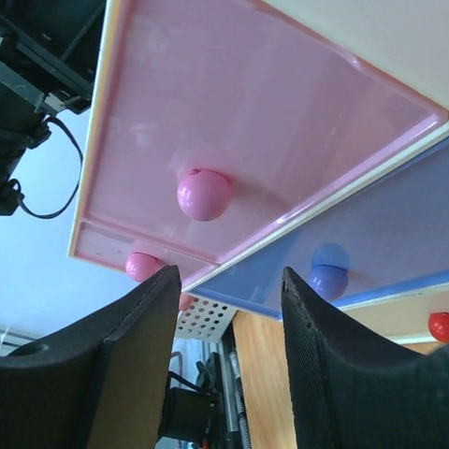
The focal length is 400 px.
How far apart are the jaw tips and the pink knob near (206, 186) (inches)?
Approximately 1.3 in.
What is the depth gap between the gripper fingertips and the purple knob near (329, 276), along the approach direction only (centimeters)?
2.3 cm forward.
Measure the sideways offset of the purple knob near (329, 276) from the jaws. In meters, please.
Just about 0.048 m right.
